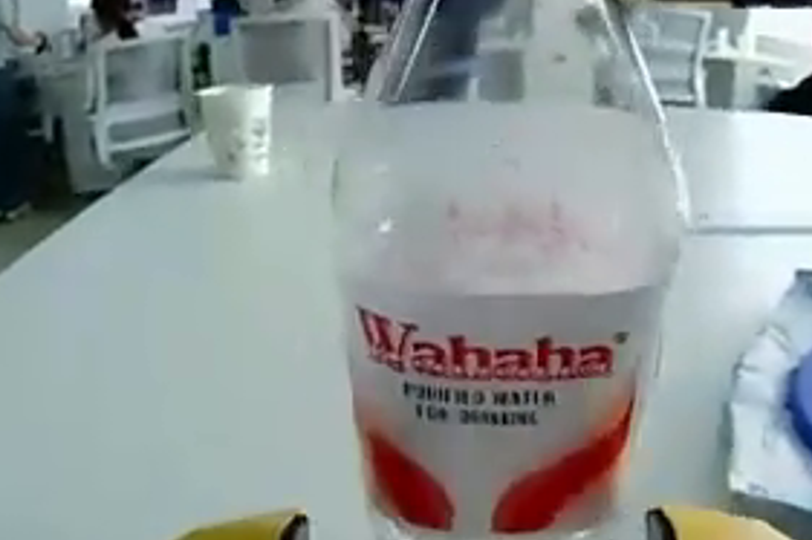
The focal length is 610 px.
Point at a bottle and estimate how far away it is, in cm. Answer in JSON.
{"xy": [510, 209], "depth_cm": 7.9}
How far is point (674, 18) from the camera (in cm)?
300.6
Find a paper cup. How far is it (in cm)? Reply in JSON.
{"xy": [235, 111], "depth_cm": 51.5}
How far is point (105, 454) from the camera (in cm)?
19.7
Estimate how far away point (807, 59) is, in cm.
308.3
